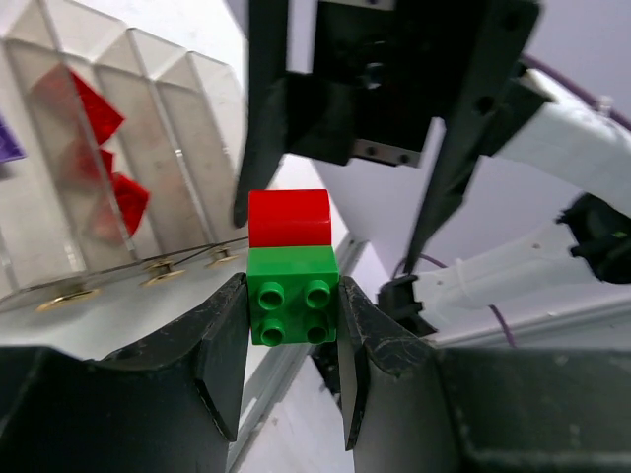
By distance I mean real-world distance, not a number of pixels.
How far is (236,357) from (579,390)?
0.315 feet

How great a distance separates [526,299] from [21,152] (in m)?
0.85

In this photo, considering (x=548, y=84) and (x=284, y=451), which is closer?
(x=548, y=84)

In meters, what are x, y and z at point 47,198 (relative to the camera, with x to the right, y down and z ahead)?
(-0.206, -0.033, 0.303)

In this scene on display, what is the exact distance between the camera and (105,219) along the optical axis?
289 mm

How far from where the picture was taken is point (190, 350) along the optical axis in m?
0.08

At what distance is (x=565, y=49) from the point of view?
0.59m

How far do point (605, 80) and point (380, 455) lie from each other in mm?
740

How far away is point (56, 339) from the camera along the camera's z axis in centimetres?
27.3

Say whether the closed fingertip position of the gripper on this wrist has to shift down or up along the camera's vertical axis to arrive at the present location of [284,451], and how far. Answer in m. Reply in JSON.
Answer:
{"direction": "down", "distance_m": 0.213}

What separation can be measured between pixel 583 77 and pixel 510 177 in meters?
0.18

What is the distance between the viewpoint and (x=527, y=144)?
0.30 meters

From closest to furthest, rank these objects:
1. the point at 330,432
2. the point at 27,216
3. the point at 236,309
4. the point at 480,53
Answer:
the point at 236,309 → the point at 480,53 → the point at 27,216 → the point at 330,432

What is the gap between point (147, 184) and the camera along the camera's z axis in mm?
389

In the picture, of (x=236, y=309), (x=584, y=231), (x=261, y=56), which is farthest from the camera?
(x=584, y=231)

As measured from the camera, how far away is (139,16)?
476 millimetres

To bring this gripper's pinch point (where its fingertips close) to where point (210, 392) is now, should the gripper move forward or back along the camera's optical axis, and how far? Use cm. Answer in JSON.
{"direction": "back", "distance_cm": 6.5}

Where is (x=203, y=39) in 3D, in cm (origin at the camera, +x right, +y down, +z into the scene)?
(-15.9, -30.4, 58.3)

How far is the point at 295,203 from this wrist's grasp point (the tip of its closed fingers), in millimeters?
32

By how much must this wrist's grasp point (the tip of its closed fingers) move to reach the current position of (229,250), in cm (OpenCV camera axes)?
(-8.1, -0.5, 27.3)

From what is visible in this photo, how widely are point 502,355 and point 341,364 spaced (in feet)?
0.30

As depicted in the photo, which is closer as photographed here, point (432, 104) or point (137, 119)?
point (432, 104)

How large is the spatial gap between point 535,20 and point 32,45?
13.70 inches

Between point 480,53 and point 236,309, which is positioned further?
point 480,53

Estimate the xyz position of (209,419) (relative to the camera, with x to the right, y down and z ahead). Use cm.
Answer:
(-2.2, 4.0, 8.5)

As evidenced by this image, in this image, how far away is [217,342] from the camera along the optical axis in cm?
9.1

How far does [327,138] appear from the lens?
8.92 inches
